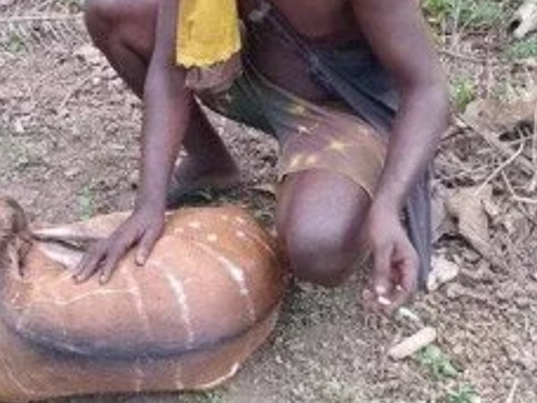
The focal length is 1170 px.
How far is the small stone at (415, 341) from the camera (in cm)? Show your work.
Endpoints: (390, 358), (435, 329)
Actual span ≈ 11.2 cm
Span in pixels = √((435 - 390)² + (358 - 329)²) = 54 px
Distance from the camera = focal length × actual span / span in pixels = 1170 × 11.2 / 54 = 242.7 cm
